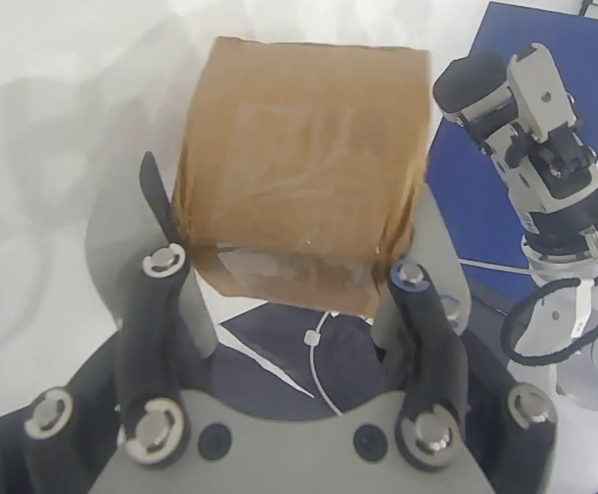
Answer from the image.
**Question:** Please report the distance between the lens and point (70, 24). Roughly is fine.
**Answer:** Point (70, 24) sits about 0.12 metres away.

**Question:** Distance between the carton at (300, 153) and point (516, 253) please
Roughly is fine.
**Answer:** Just about 0.54 metres.

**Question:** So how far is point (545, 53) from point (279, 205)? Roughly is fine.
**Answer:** 0.17 metres or so.

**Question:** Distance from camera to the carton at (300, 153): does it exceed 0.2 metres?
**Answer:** no

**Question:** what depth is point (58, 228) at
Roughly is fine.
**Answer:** Somewhere near 0.15 metres.

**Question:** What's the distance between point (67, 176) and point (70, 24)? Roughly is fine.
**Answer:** I'd say 0.06 metres.

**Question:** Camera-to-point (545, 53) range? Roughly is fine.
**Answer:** The depth is 0.17 metres.

